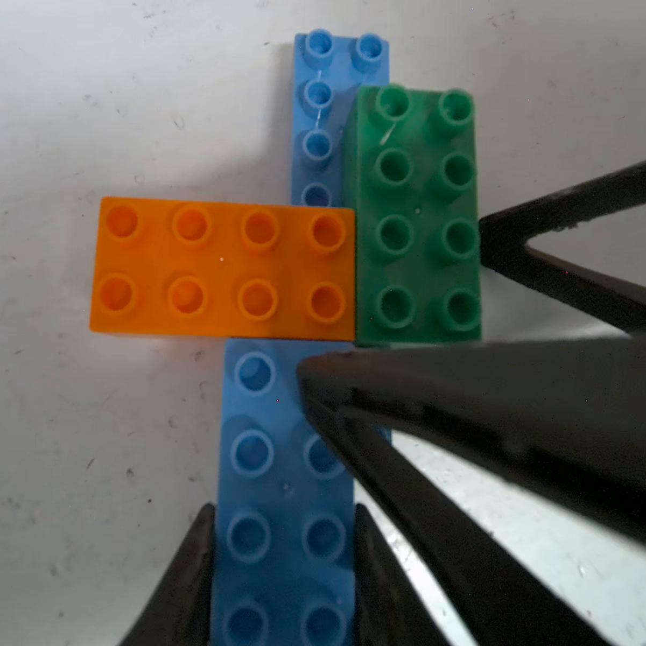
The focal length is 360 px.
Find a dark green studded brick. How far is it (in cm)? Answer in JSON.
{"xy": [411, 176], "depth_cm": 8.9}
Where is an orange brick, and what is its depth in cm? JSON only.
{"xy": [203, 267], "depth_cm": 8.7}
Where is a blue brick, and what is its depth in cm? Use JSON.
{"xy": [285, 582], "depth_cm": 7.9}
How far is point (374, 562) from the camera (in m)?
0.073
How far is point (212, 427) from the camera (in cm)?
12.0
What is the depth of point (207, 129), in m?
0.132
